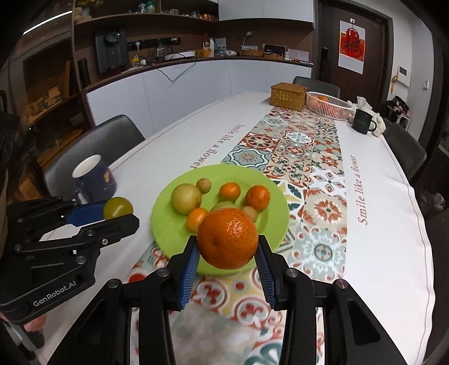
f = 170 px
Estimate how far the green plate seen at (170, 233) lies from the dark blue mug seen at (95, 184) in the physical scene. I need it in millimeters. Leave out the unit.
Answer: 197
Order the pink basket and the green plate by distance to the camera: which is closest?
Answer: green plate
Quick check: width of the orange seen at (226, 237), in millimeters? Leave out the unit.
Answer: 36
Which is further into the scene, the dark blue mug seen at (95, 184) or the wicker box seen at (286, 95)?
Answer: wicker box
